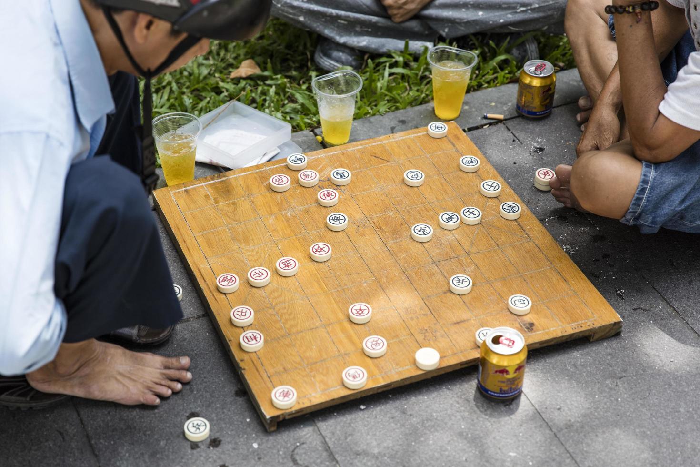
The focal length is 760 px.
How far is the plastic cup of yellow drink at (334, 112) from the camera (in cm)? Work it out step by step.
Opposite edges: (337, 70), (337, 145)
Physical size: about 35.0 cm
Size in the image = 145 - 70 = 75 px
Distance from the camera = focal length * physical size / size in the image = 760 * 35.0 / 75 = 354.7 cm
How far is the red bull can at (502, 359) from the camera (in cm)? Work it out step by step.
Opposite edges: (505, 326), (498, 400)
Physical size: about 23.1 cm
Size in the image = sqrt((505 - 498)^2 + (400 - 326)^2) = 74 px
Distance from the camera = focal length * physical size / size in the image = 760 * 23.1 / 74 = 237.2 cm
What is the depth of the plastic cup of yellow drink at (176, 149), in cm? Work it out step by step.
Opposite edges: (176, 112), (176, 184)
Physical size: about 31.2 cm
Size in the image = 184 - 112 = 72 px
Distance from the camera = focal length * physical size / size in the image = 760 * 31.2 / 72 = 329.3 cm
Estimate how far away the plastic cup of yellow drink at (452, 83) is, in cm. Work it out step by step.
Opposite edges: (448, 46), (448, 120)
Physical size: about 36.7 cm
Size in the image = 120 - 46 = 74 px
Distance from the camera = focal length * physical size / size in the image = 760 * 36.7 / 74 = 376.9 cm
